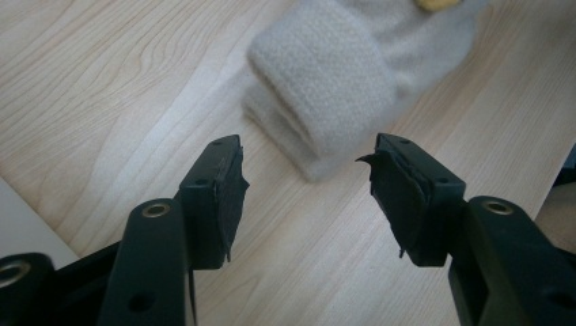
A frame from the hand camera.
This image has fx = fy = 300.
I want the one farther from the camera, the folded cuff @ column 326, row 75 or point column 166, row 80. point column 166, row 80
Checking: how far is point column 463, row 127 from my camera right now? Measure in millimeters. 221
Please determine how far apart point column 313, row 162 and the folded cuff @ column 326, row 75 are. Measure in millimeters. 59
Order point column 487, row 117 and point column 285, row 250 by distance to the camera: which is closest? point column 285, row 250
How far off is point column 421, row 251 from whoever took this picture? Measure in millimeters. 82
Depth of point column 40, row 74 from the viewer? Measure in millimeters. 191
